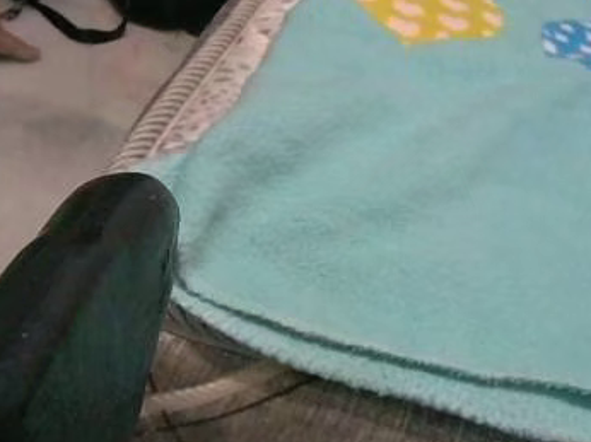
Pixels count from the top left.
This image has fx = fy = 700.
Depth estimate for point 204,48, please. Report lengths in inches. 14.7 inches
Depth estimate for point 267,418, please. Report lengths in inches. 9.4 inches
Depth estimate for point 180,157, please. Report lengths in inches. 10.5 inches
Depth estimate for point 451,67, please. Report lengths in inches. 15.3 inches
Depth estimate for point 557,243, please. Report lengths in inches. 11.7 inches
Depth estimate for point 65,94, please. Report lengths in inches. 37.4 inches
